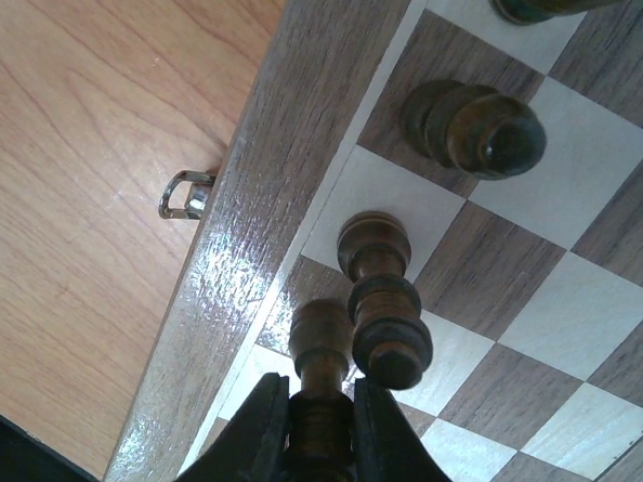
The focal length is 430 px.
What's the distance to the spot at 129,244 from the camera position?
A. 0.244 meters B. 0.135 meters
B.
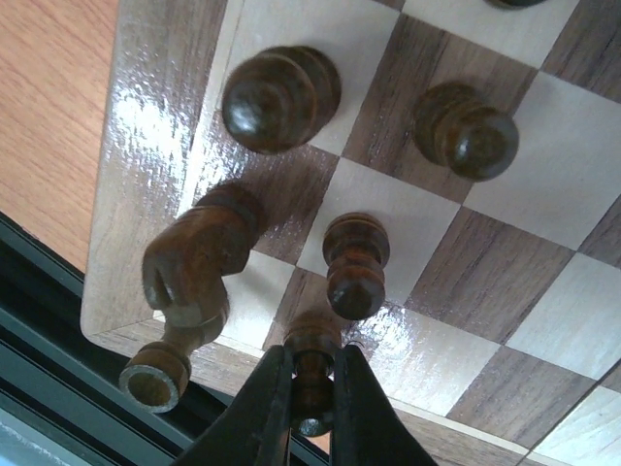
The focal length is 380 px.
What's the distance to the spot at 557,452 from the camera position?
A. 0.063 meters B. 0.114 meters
B.
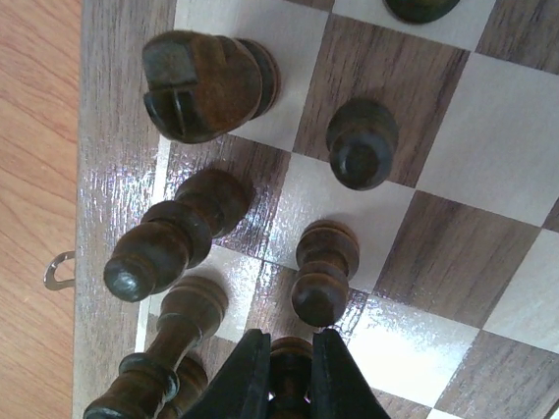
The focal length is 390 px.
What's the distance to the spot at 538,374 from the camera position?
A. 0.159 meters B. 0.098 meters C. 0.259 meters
B.
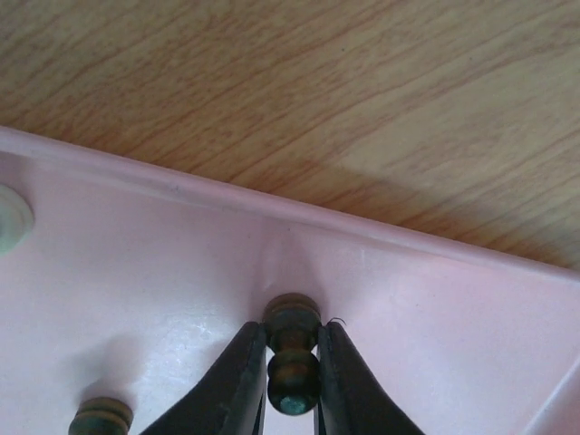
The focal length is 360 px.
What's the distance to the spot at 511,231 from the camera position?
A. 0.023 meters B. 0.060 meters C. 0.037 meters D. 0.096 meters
D.
